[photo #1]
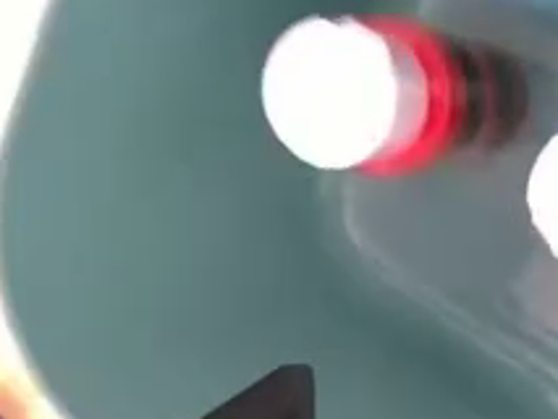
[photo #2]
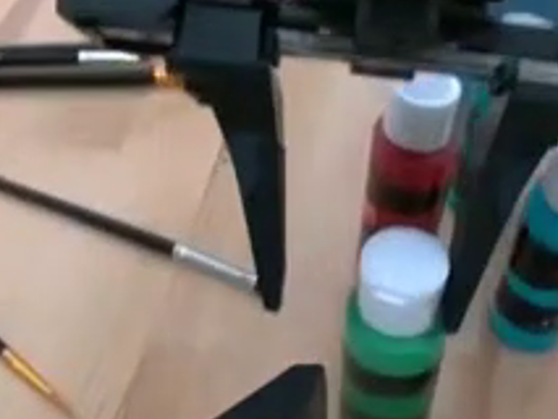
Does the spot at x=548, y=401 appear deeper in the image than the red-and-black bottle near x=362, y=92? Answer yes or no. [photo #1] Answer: yes
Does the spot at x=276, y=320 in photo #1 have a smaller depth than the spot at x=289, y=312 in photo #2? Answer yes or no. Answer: yes
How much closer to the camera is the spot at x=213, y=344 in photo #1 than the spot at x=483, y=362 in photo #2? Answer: 12.8 cm
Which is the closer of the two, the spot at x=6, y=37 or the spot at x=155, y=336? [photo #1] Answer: the spot at x=155, y=336
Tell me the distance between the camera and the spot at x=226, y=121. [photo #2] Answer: 24.6 cm
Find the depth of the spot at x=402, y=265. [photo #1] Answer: 26.5 cm
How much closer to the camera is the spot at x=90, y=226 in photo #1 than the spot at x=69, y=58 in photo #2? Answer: 26.2 cm
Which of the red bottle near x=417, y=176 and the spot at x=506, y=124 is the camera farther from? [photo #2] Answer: the red bottle near x=417, y=176
